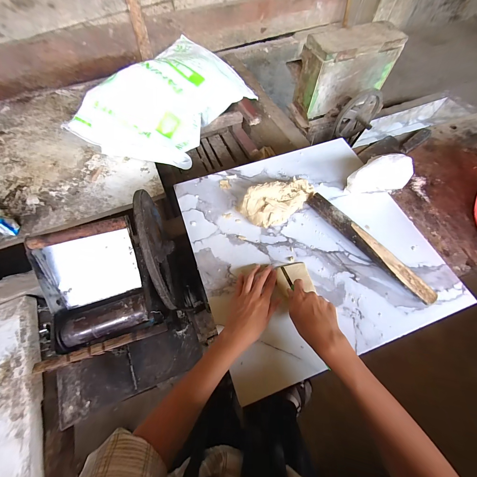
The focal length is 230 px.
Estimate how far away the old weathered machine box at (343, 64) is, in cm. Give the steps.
Endpoints: (294, 89), (407, 37)
Physical size ≈ 48.5 cm
Size in the image = √((407 − 294)² + (89 − 37)²) = 124 px
Depth = focal length × physical size ÷ size in the image = 230 × 48.5 ÷ 124 = 90.0 cm
